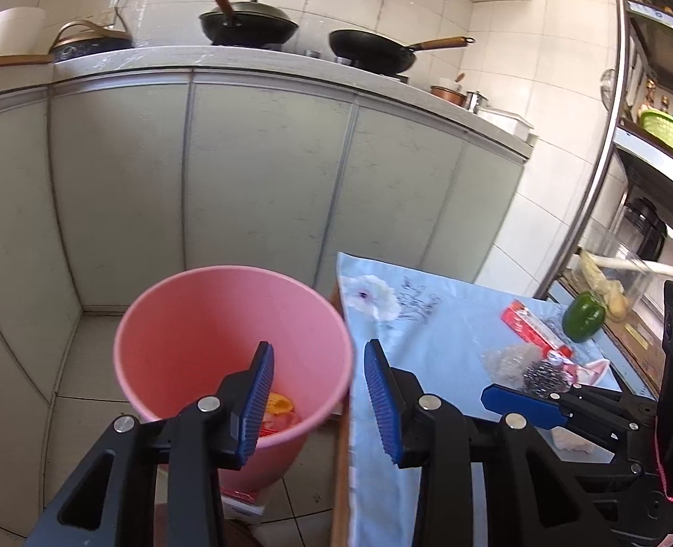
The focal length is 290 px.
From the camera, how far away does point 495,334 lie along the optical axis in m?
0.36

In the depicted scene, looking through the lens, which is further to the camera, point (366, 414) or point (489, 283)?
point (489, 283)

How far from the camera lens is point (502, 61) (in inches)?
36.50

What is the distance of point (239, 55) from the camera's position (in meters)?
0.48

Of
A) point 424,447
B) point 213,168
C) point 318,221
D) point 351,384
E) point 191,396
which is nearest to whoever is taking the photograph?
point 424,447

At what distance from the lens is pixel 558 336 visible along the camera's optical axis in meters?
0.40

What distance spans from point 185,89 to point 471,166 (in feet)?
2.88

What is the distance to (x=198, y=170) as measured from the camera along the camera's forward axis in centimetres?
61.3

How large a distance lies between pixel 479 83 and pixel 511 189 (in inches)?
23.18

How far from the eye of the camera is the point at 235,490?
299mm

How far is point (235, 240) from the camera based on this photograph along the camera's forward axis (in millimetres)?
755

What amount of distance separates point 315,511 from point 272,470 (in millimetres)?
388

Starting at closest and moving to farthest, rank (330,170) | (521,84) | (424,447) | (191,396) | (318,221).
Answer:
(424,447) < (191,396) < (330,170) < (318,221) < (521,84)

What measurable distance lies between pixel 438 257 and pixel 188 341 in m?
0.95

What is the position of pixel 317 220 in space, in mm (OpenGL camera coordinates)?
(-53, 148, -809)

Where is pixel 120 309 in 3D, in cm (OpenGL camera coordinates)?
(-67.7, -11.4, -73.4)

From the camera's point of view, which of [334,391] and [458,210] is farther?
[458,210]

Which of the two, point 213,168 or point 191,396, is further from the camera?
point 213,168

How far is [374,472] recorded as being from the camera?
0.582 feet

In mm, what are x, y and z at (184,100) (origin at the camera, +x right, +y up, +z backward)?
(-330, 385, -503)

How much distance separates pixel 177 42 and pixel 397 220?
112.5 centimetres

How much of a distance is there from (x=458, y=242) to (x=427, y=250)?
153mm

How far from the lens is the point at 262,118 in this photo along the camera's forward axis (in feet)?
1.95
